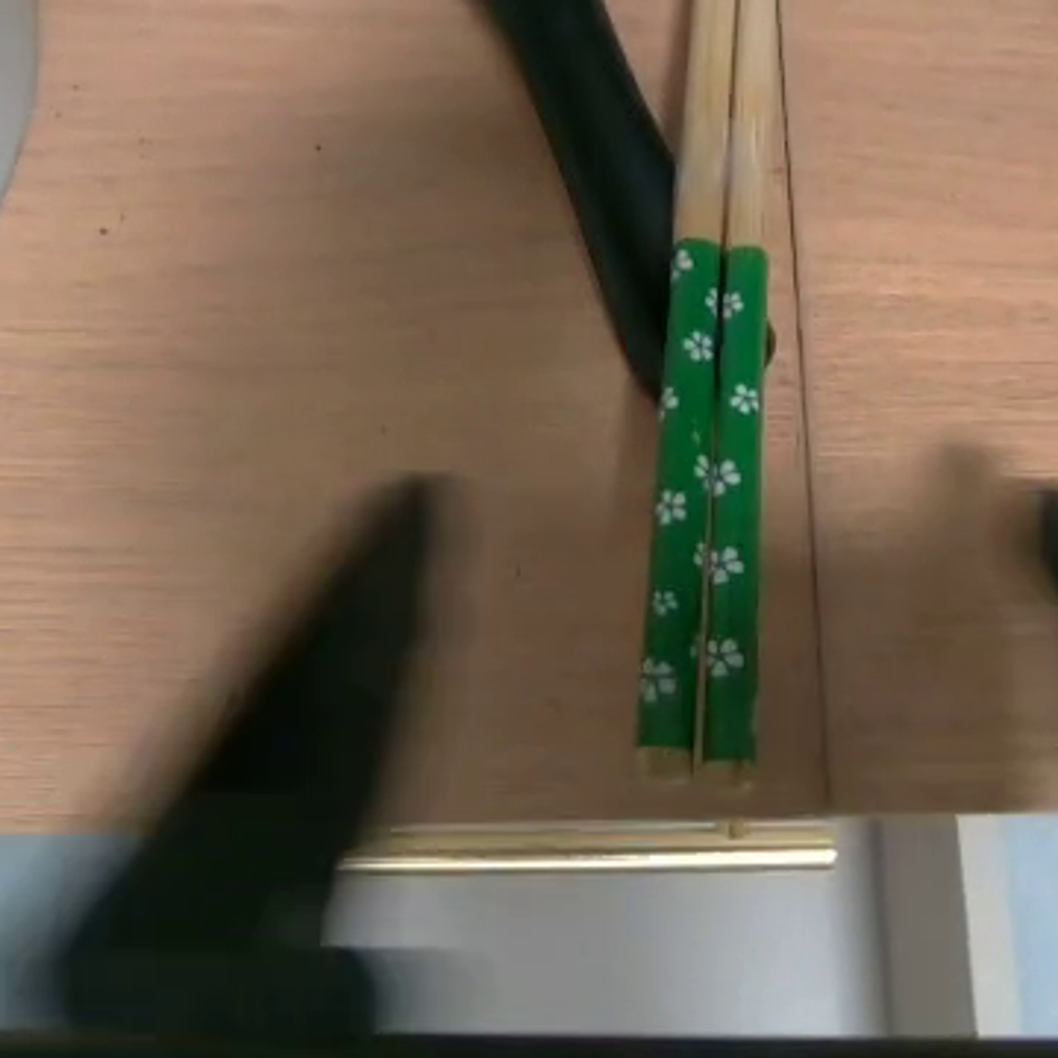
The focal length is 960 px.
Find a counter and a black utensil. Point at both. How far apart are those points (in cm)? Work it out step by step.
Counter: pixel (174, 589), depth ≈ 14.5 cm
Black utensil: pixel (586, 177), depth ≈ 16.0 cm
Offset across the image ≈ 9.1 cm
Depth offset = 16.0 - 14.5 = 1.5 cm
Total distance = √(offset across the image² + depth offset²) = √(9.1² + 1.5²) = 9.2 cm
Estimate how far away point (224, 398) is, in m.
0.156
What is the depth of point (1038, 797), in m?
0.138
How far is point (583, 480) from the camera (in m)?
0.153
